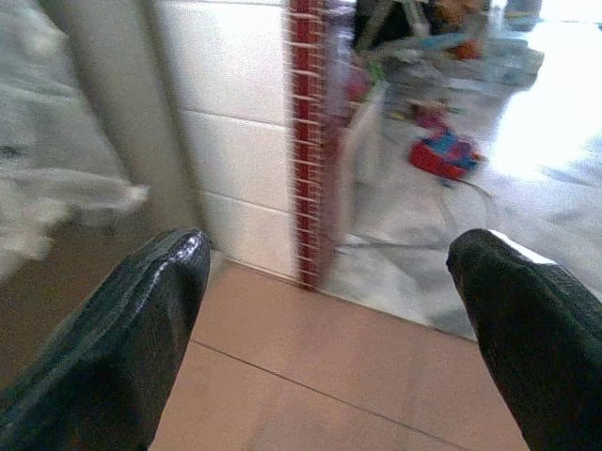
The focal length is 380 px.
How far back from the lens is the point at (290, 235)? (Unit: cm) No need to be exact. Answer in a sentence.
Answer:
The point at (290, 235) lies at roughly 100cm from the camera.
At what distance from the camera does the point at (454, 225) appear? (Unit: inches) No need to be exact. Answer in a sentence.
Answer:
The point at (454, 225) sits 50in from the camera.
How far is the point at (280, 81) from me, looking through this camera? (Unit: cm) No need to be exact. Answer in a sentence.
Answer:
Seen from the camera, the point at (280, 81) lies at a depth of 77cm.
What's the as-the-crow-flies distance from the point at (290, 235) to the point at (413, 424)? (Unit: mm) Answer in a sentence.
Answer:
The distance separating the point at (290, 235) and the point at (413, 424) is roughly 516mm.
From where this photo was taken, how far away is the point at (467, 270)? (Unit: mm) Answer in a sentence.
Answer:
The point at (467, 270) sits 93mm from the camera.
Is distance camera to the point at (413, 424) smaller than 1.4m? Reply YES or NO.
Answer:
YES.
